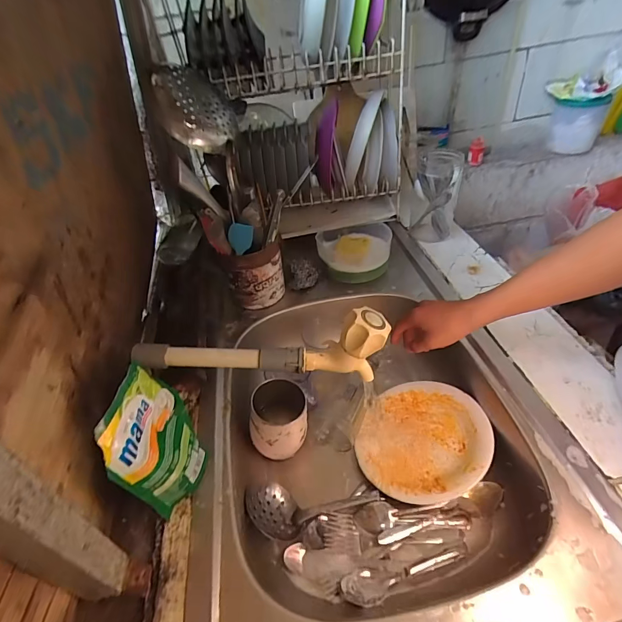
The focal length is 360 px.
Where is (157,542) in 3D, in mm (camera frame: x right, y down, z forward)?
(-171, 257, 395)

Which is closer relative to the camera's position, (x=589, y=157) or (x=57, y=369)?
(x=57, y=369)

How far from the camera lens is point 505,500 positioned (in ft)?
1.556

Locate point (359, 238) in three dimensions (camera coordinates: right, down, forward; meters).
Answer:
(0.105, -0.156, 0.767)

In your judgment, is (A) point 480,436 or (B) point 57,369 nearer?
(B) point 57,369

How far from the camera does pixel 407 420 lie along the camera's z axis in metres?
0.576

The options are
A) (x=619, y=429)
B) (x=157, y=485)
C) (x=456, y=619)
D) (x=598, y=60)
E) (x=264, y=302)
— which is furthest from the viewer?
(x=598, y=60)

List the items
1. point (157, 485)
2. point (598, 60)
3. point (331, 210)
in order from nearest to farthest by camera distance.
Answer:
point (157, 485) < point (331, 210) < point (598, 60)

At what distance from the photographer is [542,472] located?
0.416 metres

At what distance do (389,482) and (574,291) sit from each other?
33.9 centimetres

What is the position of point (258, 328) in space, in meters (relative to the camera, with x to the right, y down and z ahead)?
(-0.098, 0.032, 0.655)

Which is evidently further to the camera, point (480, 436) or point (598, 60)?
point (598, 60)

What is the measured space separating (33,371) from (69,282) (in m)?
0.115

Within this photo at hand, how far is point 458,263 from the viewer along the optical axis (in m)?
0.726

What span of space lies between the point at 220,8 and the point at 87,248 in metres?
0.510

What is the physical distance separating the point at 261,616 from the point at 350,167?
2.682 feet

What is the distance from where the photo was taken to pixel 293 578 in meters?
0.437

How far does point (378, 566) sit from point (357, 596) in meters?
0.043

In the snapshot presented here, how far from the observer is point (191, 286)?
2.282 ft

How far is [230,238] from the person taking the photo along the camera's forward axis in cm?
56.2

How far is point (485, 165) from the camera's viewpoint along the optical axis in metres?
1.125

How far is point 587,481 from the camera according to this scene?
397 mm

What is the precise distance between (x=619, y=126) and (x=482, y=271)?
948 millimetres
